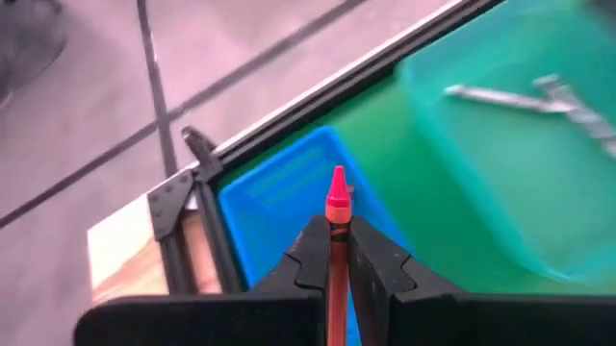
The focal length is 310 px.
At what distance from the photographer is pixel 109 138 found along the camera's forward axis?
181.0 centimetres

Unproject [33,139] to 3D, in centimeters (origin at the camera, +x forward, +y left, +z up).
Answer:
(209.9, 189.0, 24.5)

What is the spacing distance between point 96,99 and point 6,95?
118.0 centimetres

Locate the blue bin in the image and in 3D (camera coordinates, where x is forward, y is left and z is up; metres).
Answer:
(279, 196), at (0.298, 0.030, -0.020)

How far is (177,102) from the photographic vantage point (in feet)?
5.627

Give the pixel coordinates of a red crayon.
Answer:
(336,192)

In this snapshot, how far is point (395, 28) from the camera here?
1.383 m

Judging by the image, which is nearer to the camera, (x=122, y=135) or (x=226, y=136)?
(x=226, y=136)

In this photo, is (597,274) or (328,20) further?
(328,20)

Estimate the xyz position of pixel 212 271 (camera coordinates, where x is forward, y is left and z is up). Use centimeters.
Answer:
(31.2, 9.9, -9.6)

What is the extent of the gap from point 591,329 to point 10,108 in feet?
11.008

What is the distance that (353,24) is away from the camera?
147.7 centimetres

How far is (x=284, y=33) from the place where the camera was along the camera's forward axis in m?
1.628

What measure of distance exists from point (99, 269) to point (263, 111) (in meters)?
1.174

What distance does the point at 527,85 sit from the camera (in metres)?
0.270

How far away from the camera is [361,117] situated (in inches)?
12.50

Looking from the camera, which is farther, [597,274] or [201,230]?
[201,230]

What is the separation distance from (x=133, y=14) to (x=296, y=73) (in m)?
1.582

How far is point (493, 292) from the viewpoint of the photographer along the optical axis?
228mm
